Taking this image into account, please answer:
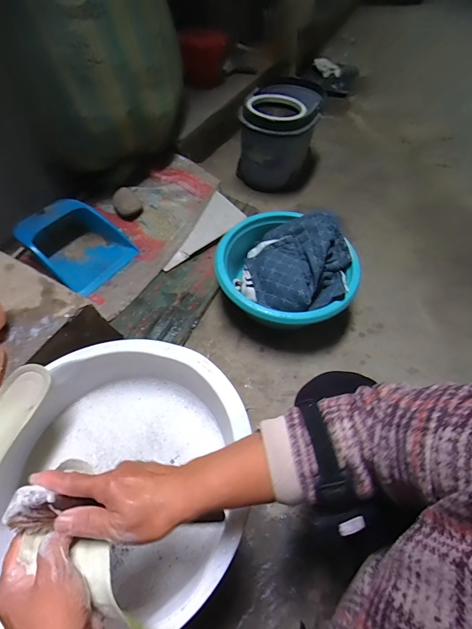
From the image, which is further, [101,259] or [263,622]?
[101,259]

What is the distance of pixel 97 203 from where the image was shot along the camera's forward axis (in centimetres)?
108.5

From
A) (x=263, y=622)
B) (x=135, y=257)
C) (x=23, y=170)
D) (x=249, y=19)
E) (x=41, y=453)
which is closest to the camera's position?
(x=41, y=453)

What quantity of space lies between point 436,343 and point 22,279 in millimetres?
1091

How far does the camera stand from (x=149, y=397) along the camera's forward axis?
1.901ft

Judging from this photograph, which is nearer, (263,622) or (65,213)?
(263,622)

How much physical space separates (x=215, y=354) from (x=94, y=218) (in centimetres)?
56.7

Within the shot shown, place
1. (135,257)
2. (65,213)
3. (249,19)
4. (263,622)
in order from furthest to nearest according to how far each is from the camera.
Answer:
(249,19) > (135,257) > (65,213) > (263,622)

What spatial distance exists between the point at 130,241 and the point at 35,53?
1.638 feet

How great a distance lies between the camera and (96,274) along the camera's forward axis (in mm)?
977

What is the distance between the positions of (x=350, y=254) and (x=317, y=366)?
1.091ft

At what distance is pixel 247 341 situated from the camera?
0.94 meters

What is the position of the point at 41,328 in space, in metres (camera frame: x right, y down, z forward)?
(-0.324, 0.024, 0.539)

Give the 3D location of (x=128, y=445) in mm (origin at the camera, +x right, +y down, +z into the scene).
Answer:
(-177, 217, 535)

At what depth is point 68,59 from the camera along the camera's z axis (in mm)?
844

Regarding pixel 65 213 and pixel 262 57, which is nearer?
pixel 65 213

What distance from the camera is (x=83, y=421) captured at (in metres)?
0.56

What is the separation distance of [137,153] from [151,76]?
0.787ft

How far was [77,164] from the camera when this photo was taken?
3.183 ft

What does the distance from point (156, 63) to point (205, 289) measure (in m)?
0.75

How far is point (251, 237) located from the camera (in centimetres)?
101.2

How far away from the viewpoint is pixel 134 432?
54.8cm

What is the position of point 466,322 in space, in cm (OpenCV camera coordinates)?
(83.7, 3.1, 117.4)
